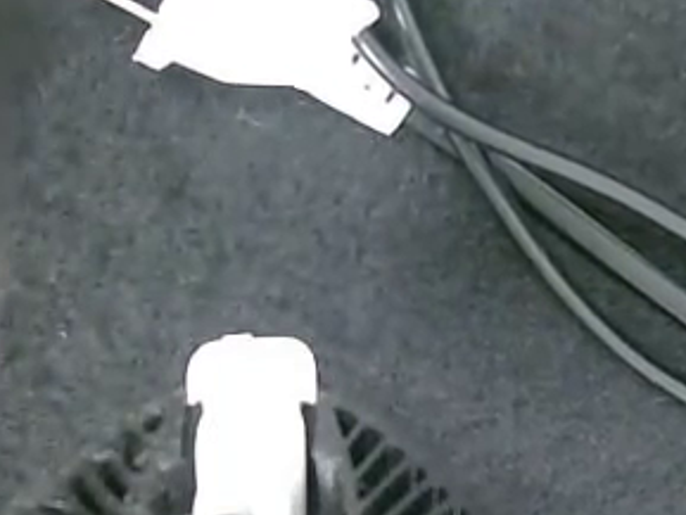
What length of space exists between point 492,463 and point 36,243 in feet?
0.27

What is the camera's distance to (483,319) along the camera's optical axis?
171 mm

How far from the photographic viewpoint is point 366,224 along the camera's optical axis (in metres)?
0.17

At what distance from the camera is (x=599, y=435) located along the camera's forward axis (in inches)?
6.97

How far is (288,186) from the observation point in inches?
6.48

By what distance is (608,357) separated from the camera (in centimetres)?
17.4

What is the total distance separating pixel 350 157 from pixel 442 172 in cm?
1.4

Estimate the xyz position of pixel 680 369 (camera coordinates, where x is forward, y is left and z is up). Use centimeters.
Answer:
(17.5, -5.4, -1.8)

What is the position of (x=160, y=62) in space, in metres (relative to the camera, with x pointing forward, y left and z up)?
(0.157, 0.027, 0.028)

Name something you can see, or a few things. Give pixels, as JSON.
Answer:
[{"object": "small white two-prong plug", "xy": [250, 404]}]

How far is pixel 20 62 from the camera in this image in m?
0.16

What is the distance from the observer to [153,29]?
157 mm

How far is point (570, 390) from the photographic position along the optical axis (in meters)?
0.17

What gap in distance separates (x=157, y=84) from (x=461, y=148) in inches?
1.81

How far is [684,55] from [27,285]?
0.11 meters
